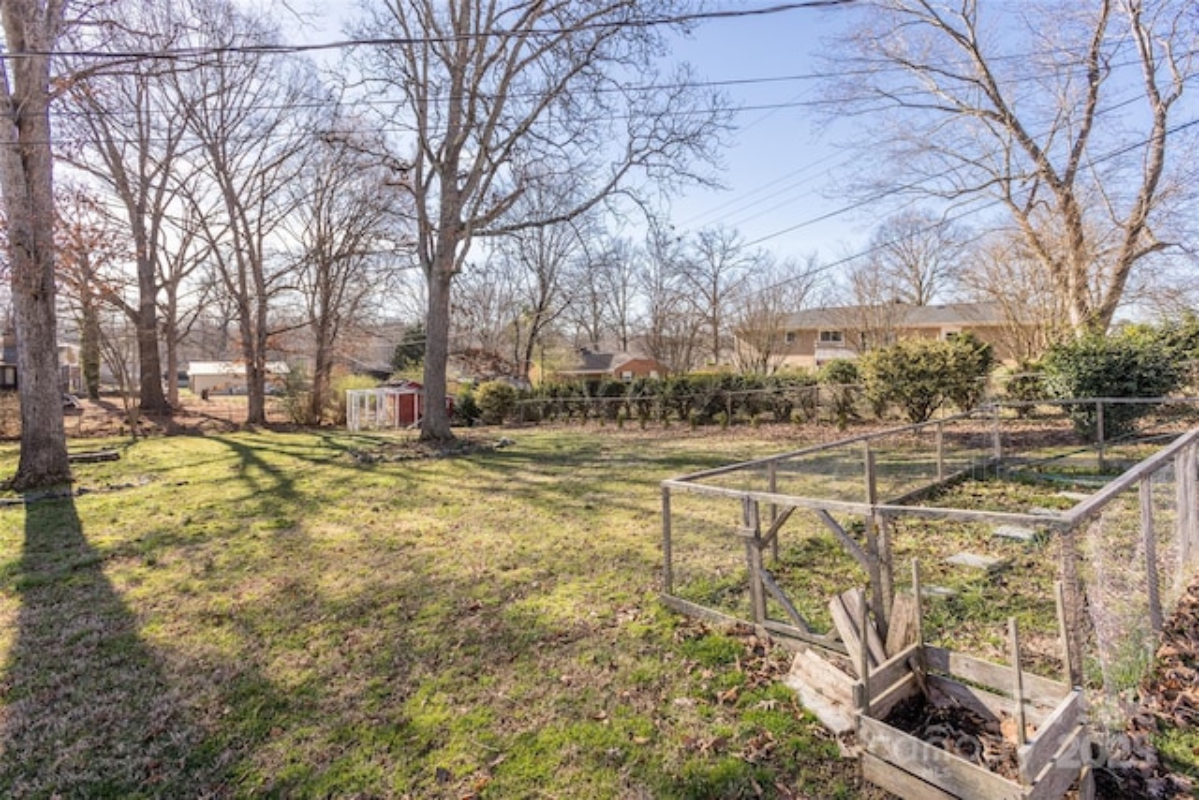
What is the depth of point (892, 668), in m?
2.44
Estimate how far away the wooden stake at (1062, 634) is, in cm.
205.7
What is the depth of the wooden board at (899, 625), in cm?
264.6
